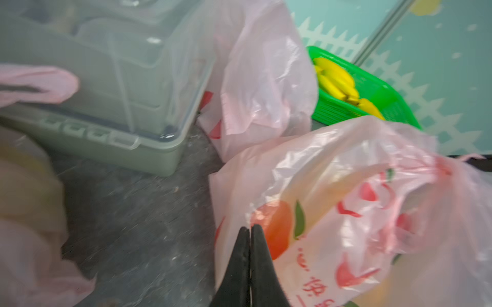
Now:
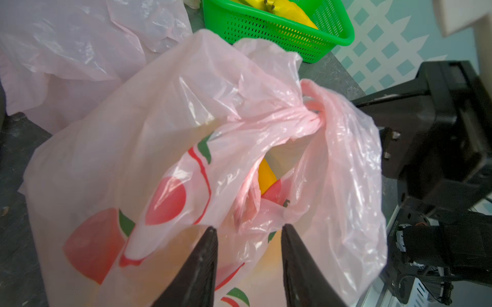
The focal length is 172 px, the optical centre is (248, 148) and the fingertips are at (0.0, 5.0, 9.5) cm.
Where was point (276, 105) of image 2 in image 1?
[420, 163]
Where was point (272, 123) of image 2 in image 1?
[420, 172]
